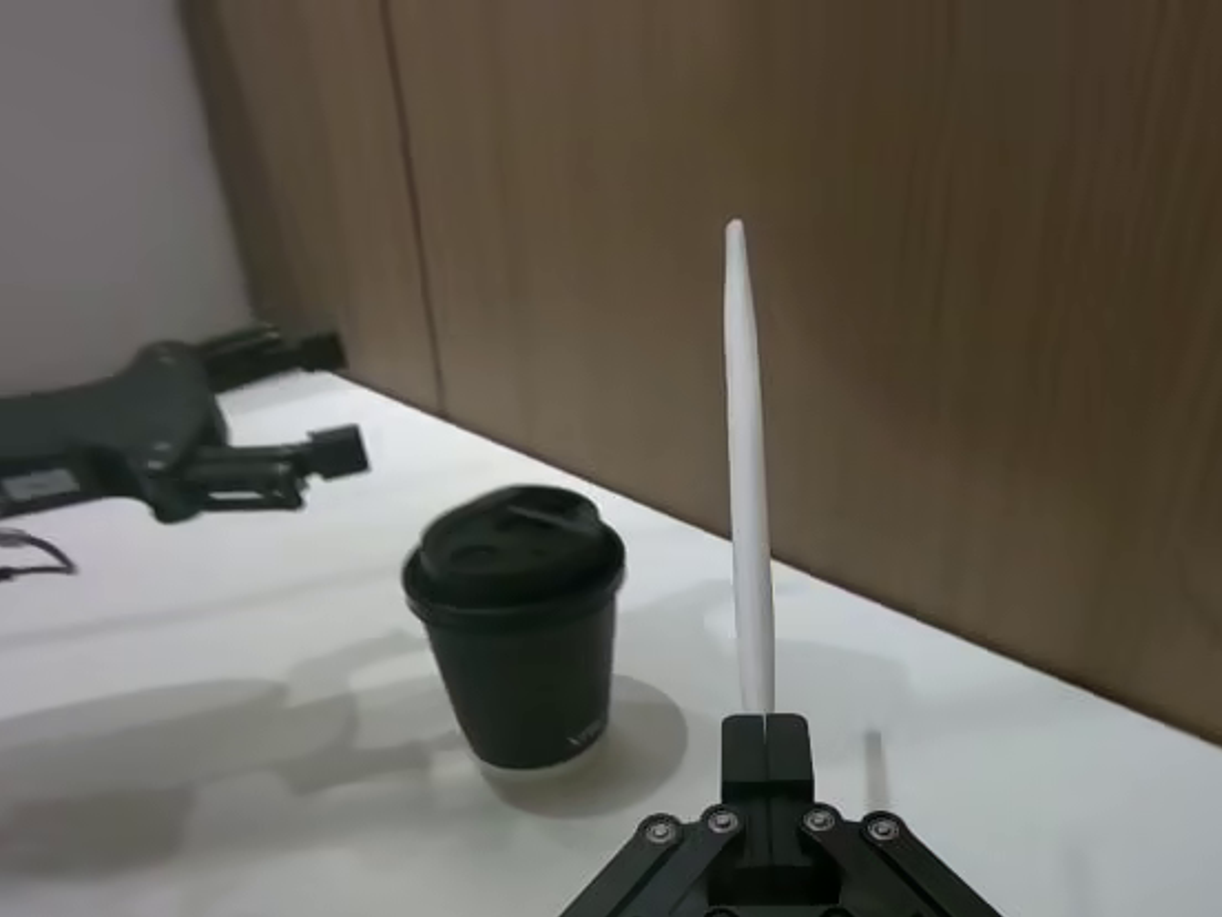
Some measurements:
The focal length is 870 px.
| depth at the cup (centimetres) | 31.8 |
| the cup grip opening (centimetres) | 7.8 |
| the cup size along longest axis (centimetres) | 11.4 |
